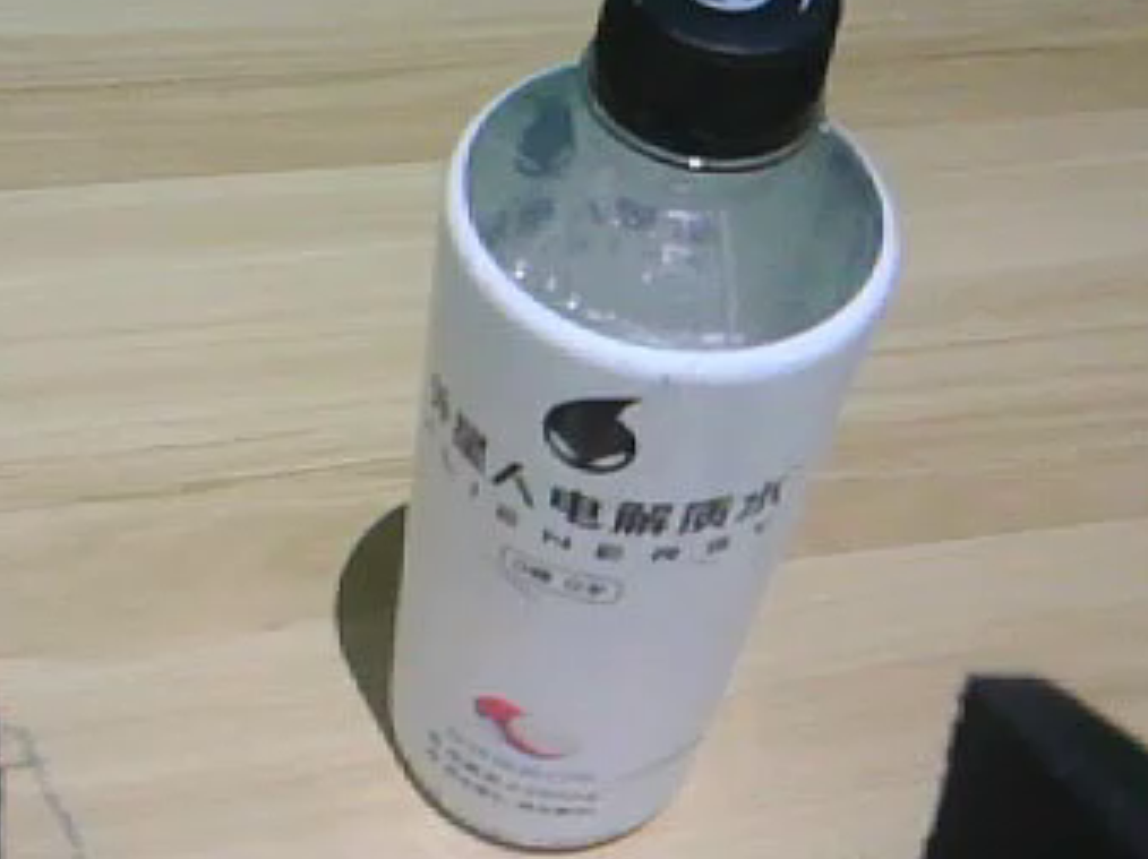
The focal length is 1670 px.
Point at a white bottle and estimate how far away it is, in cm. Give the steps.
Pixel: (623, 521)
Endpoints: (433, 302), (815, 460)
Size in pixels = √((815 − 433)² + (460 − 302)²) = 413 px
Real size ≈ 6.0 cm
Distance = focal length × real size ÷ size in pixels = 1670 × 6.0 ÷ 413 = 24.3 cm
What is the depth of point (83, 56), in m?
0.475
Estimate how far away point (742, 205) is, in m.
0.220
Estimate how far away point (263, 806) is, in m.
0.334
